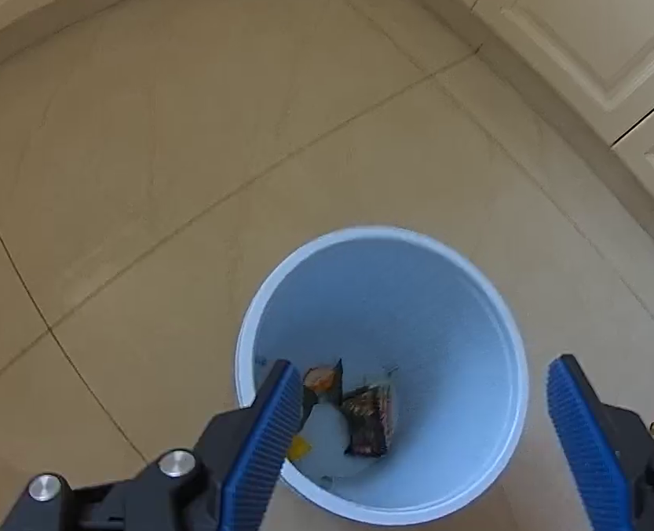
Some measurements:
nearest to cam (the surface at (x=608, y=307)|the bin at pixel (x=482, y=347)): bin at pixel (x=482, y=347)
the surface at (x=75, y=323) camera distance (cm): 56.3
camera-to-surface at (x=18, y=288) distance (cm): 55.7
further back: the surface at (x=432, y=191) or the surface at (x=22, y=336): surface at (x=432, y=191)
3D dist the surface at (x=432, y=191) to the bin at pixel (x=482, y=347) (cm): 39.1
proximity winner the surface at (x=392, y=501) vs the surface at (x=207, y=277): surface at (x=392, y=501)
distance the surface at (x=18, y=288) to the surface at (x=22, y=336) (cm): 6.6
